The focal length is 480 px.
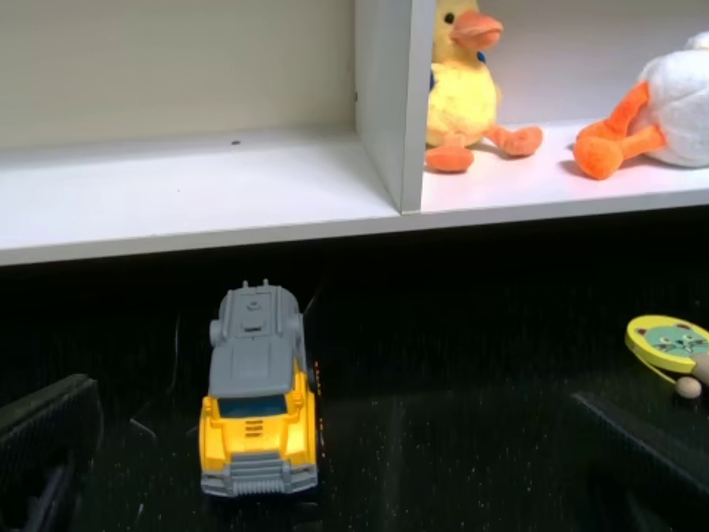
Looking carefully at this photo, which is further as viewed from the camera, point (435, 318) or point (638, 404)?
point (435, 318)

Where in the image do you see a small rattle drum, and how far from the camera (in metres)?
(684, 350), 0.309 metres

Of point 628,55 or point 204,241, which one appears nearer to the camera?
point 204,241

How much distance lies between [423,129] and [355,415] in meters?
0.174

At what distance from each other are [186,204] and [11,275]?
0.742ft

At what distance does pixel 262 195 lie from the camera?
0.332m

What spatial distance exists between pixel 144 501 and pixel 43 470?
0.627ft

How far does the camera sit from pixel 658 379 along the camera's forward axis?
1.041 ft

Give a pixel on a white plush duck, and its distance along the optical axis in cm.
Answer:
(708, 102), 31.8 cm

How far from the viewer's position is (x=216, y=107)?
1.433ft

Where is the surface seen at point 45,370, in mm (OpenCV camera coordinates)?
(-218, 73, 314)

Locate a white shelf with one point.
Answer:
(108,186)

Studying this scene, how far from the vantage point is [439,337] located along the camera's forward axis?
34.8 centimetres

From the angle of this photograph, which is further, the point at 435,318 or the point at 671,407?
the point at 435,318

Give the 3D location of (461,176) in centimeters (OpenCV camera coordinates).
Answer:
(7.3, -6.2, 34.2)

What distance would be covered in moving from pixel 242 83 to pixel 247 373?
30.5 cm

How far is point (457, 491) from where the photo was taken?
0.249m

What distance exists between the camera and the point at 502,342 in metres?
0.344

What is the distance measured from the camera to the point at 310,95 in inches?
17.57

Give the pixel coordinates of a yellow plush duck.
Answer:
[466,86]

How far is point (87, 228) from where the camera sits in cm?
29.4
